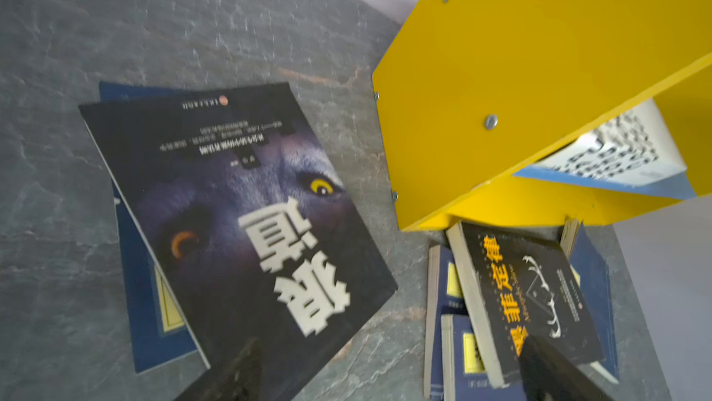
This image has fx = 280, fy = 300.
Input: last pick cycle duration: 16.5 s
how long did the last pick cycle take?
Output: The last pick cycle took 16.5 s.
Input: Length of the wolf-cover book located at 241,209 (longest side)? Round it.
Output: 0.21 m
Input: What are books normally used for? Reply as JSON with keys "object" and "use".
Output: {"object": "book", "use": "reading"}
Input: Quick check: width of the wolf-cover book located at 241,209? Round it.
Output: 0.15 m
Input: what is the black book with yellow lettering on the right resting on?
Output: It's resting on some blue books.
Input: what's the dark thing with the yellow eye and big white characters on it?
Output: It's a book with an animal's face on the cover.
